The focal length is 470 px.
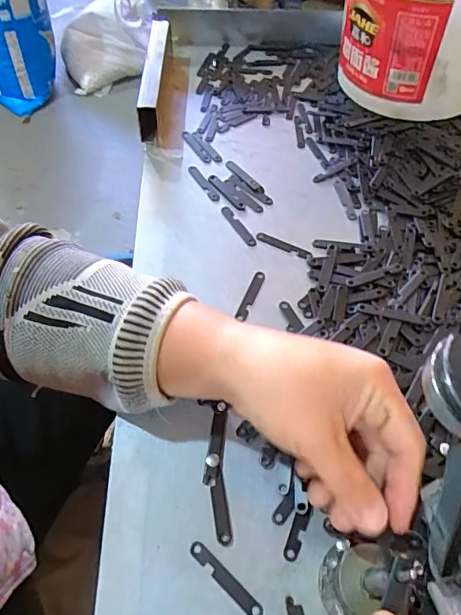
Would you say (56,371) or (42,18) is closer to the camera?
(56,371)

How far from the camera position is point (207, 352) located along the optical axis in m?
0.256

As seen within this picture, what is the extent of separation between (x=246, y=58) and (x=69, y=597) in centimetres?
65.1

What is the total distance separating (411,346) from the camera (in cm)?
35.1

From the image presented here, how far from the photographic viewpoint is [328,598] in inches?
10.35

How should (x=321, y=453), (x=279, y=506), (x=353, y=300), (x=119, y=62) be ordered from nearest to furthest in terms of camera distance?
1. (x=321, y=453)
2. (x=279, y=506)
3. (x=353, y=300)
4. (x=119, y=62)

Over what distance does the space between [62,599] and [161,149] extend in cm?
48.6

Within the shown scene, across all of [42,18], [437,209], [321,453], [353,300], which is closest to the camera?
[321,453]

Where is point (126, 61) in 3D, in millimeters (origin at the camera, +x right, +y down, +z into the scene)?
(-403, -953, 1855)

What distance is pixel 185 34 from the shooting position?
607 mm

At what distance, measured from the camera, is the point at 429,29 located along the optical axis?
16.75 inches

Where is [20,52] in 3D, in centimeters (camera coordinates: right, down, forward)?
(-72.1, -87.5, 164.4)

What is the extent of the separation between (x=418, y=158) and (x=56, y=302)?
1.224ft

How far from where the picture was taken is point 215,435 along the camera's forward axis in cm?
31.0

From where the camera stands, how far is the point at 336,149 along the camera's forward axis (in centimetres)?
48.9

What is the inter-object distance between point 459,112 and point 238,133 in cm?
23.3

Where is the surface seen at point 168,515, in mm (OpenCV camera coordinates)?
(-38, 125, 284)

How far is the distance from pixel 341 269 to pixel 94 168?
58.99 inches

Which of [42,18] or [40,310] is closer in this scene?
[40,310]

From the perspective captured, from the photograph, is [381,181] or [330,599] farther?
[381,181]

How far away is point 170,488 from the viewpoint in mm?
294

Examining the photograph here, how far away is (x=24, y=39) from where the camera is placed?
1.651 meters

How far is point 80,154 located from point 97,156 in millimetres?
93
